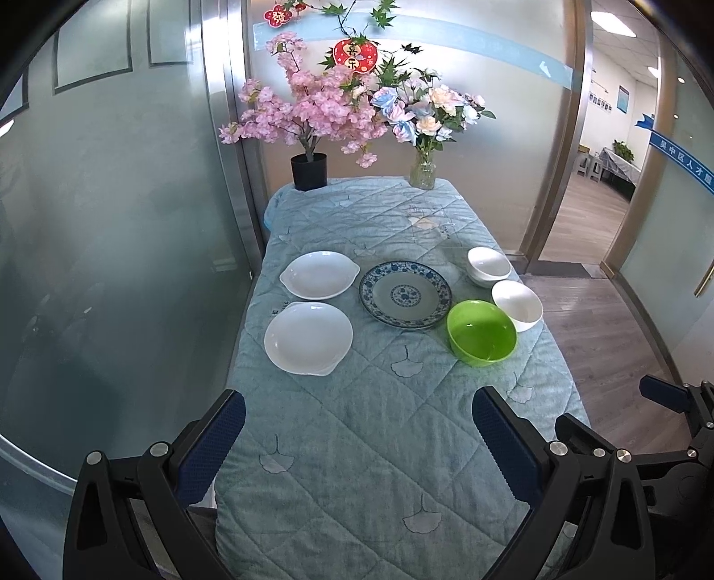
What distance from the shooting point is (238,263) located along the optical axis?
1.06 m

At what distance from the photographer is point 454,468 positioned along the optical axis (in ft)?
1.00

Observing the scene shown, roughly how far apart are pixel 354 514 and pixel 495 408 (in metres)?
0.28

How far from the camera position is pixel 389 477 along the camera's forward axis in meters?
0.30

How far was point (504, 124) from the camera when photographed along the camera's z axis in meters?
0.80

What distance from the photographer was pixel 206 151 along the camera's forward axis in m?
0.69

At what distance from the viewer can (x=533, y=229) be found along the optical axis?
1.16 m

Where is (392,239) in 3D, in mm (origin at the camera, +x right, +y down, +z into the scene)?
(82, -166, 639)

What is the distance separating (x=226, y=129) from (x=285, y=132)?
187 mm

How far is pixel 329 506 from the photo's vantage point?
0.27 m

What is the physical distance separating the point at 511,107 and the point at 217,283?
1.38 metres

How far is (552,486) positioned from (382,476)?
0.999 ft

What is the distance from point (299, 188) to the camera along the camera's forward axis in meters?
0.85

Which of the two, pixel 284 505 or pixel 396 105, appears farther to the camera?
pixel 396 105

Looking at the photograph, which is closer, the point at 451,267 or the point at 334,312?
the point at 334,312

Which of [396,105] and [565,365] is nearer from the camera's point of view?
[565,365]

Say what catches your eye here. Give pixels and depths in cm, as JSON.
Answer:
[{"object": "table", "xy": [357, 468], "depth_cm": 31.1}, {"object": "blue patterned plate", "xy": [405, 294], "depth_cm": 51.9}]

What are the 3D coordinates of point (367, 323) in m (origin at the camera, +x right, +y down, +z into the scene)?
(0.015, 0.025, 0.474)
